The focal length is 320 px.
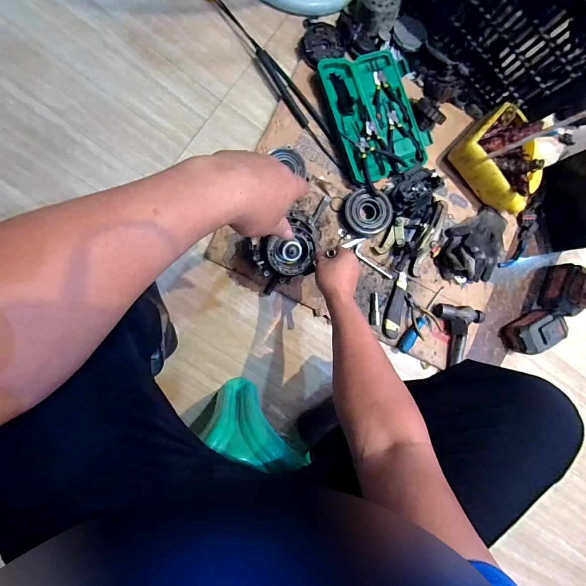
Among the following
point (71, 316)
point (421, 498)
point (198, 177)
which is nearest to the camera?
point (71, 316)

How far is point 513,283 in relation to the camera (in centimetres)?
87.7

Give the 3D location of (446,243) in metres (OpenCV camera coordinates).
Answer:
(0.395, -0.126, 0.829)

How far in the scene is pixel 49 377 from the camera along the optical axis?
0.612 feet

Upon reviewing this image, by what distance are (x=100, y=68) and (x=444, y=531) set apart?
0.990 meters

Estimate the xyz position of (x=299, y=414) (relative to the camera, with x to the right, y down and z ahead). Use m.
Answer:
(0.015, 0.284, 0.757)

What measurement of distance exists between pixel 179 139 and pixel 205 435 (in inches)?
24.67

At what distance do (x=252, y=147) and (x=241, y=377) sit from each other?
0.535 m

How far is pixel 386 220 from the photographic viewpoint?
0.757m

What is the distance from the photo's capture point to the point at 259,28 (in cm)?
76.8

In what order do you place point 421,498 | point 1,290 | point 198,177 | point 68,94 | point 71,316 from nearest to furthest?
point 1,290
point 71,316
point 198,177
point 421,498
point 68,94

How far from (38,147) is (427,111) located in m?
0.867

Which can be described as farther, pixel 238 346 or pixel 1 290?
pixel 238 346

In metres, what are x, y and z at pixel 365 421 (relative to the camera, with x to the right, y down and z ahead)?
(0.086, 0.154, 0.386)

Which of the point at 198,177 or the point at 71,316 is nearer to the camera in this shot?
the point at 71,316

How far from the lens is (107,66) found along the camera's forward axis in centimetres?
71.5

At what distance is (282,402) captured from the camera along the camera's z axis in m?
0.752

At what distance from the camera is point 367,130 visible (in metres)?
0.766

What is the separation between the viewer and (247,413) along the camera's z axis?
1.932 ft

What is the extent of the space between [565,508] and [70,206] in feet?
4.444

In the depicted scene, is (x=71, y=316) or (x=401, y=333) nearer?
(x=71, y=316)

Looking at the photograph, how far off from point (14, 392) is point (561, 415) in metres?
0.510

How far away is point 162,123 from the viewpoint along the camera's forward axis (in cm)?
72.7
